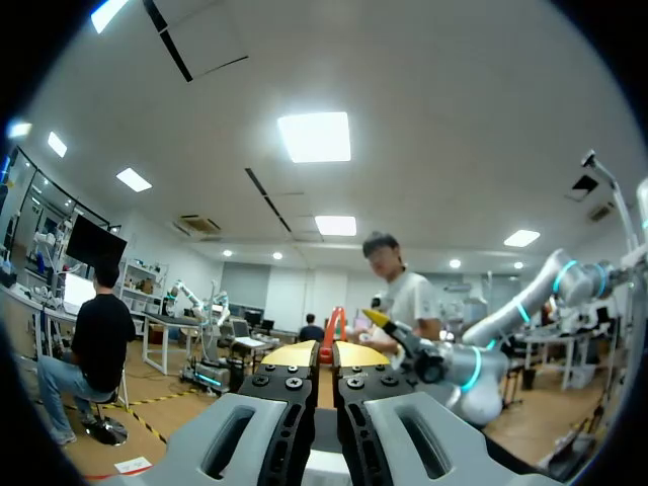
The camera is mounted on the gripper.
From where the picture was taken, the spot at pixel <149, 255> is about 3.51 m away.
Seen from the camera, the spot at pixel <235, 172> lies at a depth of 2.29 m.
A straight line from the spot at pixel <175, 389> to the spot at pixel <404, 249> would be 4.34 m long.
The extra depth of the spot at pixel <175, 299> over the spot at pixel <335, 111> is 0.77 m.
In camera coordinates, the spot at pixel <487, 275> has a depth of 4.55 m.
